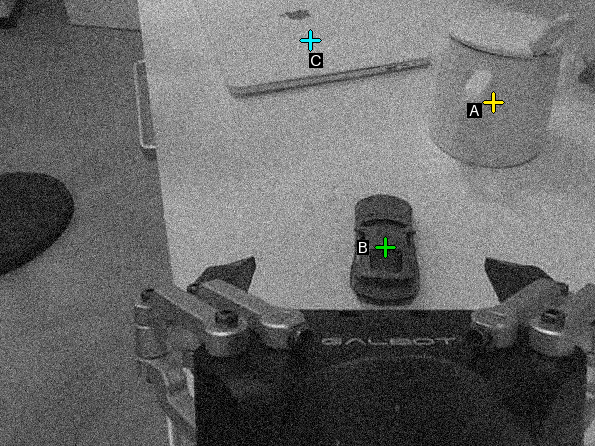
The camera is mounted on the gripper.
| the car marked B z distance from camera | 0.270 metres. |
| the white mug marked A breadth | 0.085 metres. |
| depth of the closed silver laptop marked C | 0.520 metres. |
